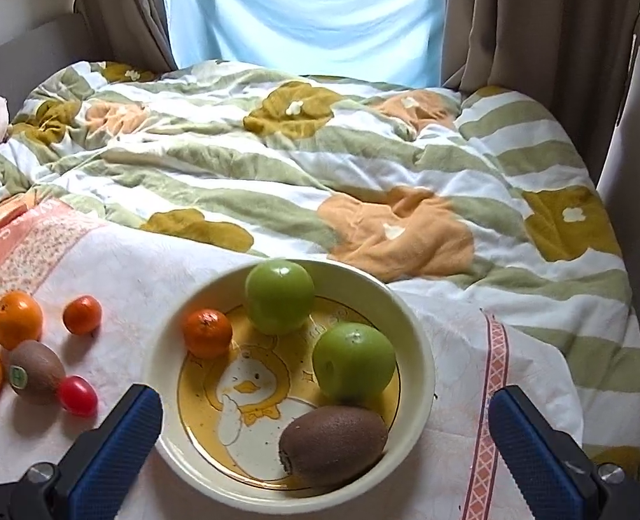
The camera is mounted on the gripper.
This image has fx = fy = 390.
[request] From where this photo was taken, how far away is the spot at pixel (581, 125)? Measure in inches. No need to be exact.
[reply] About 40 inches
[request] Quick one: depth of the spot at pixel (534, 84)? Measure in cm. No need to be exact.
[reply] About 93 centimetres
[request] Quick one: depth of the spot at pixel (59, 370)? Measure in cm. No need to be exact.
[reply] About 26 centimetres
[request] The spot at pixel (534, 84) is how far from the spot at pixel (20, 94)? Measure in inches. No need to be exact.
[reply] About 69 inches
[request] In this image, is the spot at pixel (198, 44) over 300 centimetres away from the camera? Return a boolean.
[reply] False
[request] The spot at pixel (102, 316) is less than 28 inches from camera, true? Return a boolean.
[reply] True
